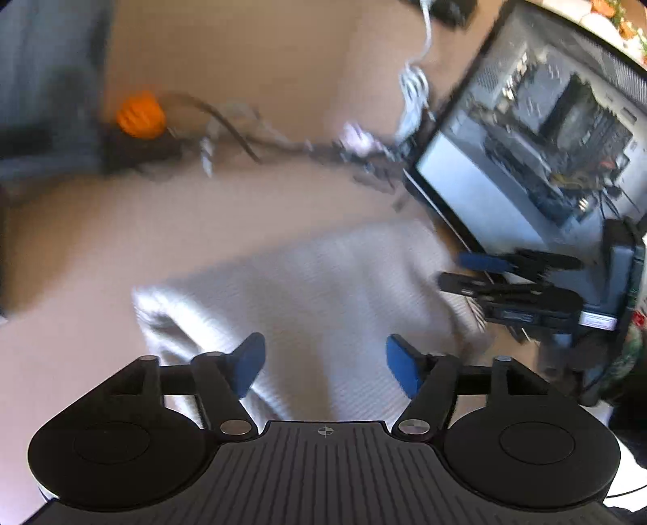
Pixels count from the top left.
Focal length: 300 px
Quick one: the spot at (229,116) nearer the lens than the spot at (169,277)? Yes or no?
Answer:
no
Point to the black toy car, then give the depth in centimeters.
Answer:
I don't see a black toy car.
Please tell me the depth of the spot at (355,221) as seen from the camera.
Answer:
roughly 39.6cm
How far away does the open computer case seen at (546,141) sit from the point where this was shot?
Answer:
roughly 32.1cm
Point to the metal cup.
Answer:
I'd need a view that shows the metal cup, and this one doesn't.
